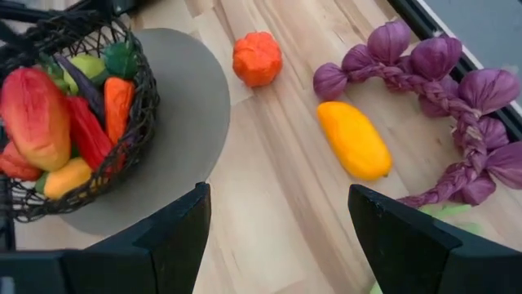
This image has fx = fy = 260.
Q: Find the true width of the ribbed orange-red fruit. (in millimeters) Return JSON.
A: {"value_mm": 72}
Q: Estimate how far from the lens the ribbed orange-red fruit is. (in millimeters) Return JSON.
A: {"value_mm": 369}
